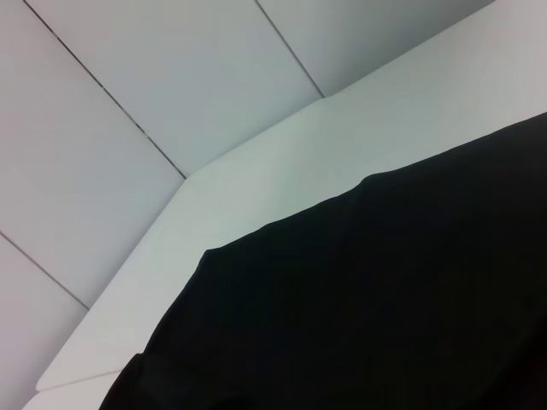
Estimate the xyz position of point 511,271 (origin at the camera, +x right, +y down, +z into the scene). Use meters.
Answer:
(0.165, 0.045, 0.369)

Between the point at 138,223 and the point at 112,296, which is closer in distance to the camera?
the point at 112,296

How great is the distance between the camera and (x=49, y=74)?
3.462 ft

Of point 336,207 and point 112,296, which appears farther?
point 112,296

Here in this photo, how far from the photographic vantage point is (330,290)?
0.494 meters

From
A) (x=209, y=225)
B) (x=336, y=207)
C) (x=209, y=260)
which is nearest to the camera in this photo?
(x=336, y=207)

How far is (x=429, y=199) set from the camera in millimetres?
506

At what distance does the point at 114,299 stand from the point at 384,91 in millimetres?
578

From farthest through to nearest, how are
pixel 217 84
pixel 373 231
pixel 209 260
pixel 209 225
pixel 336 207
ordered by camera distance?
pixel 217 84 → pixel 209 225 → pixel 209 260 → pixel 336 207 → pixel 373 231

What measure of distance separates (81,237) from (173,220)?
0.585ft

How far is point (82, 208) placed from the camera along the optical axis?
1037mm

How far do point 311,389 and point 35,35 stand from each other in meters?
0.962

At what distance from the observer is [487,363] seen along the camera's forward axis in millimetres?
322

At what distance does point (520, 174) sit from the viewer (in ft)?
1.465

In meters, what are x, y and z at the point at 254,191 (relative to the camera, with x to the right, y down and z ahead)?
(-0.041, -0.027, 0.869)

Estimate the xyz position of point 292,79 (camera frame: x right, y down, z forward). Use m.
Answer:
(0.028, -0.255, 1.032)

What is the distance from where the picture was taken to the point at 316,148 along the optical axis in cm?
83.7

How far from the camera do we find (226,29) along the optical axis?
3.275 ft

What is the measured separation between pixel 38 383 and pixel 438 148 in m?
0.697

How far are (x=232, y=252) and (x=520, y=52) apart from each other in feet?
1.451

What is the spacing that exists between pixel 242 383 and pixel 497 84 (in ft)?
1.437

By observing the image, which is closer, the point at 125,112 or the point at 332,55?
the point at 332,55

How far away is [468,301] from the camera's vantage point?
1.218 feet
